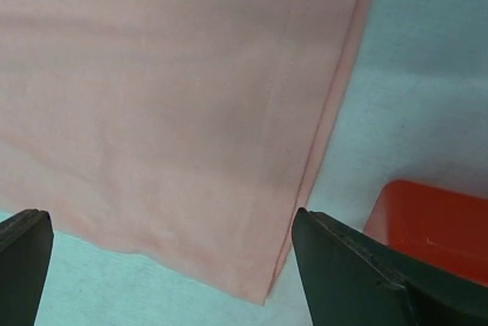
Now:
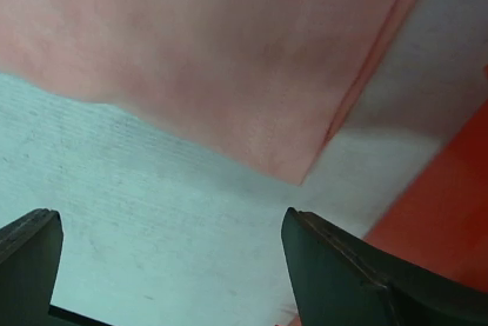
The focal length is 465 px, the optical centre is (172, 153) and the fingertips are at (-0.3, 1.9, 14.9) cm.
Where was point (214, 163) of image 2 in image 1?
[205, 293]
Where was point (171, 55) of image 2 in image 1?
[174, 229]
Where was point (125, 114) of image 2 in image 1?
[144, 266]
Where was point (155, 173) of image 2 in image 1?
[166, 302]
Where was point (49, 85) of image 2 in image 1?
[98, 243]
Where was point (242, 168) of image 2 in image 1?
[223, 295]
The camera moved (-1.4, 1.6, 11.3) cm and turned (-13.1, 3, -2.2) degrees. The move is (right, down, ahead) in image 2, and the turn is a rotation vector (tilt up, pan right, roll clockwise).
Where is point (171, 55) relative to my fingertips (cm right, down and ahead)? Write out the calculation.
Match in image 1: (174, 229)
Lens distortion: small
Corrected for the turn = (174, 229) rotated by (13.1, -3, 2.2) degrees = (149, 122)
Shift in y = 122 - 55 = 67 px
Pixels from centre = 122 - 153 = -31 px
Depth = (focal length × move down - pixels from centre × move ahead) / shift = (465 × 1.6 - (-31) × 11.3) / 67 = (744 - (-350.3)) / 67 = 1094.3 / 67 = 16.3 cm
Right of the camera = (x - centre x) × depth / focal length = (171 - 172) × 16.3 / 465 = 0.0 cm
Down from the camera = (y - centre y) × depth / focal length = (55 - 153) × 16.3 / 465 = -3.4 cm
From the fingertips = (right, down, depth) - fingertips = (0.0, -3.4, 16.3) - (-0.3, 1.9, 14.9) = (0.3, -5.3, 1.4) cm
Would closing now pinch that exact spot? no
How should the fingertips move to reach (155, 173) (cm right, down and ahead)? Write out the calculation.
Match in image 1: (166, 302)
Lens distortion: small, but the shift is too small to rely on once the turn is undone
Depth ≈ 20.9 cm
Right of the camera = (x - centre x) × depth / focal length = (155 - 172) × 20.9 / 465 = -0.8 cm
Down from the camera = (y - centre y) × depth / focal length = (173 - 153) × 20.9 / 465 = 0.9 cm
From the fingertips = (right, down, depth) - fingertips = (-0.8, 0.9, 20.9) - (-0.3, 1.9, 14.9) = (-0.5, -1.0, 6.0) cm
Would closing now pinch that exact spot? no
